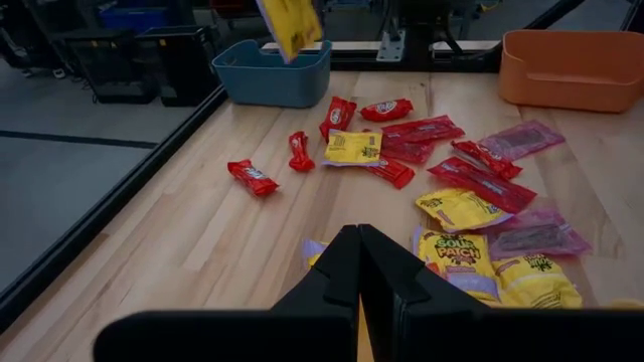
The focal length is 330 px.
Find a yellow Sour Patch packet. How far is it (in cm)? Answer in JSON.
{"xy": [289, 15], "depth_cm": 36.1}
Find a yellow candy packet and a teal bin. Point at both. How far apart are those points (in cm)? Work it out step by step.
Yellow candy packet: pixel (354, 146), depth ≈ 45.9 cm
Teal bin: pixel (265, 81), depth ≈ 55.2 cm
Offset in the image plane ≈ 18.7 cm
Depth offset = 55.2 − 45.9 = 9.3 cm
Distance = √(offset in the image plane² + depth offset²) = √(18.7² + 9.3²) = 20.9 cm
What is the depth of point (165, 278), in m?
0.336
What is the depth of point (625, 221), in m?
0.339
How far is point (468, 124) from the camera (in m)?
0.503
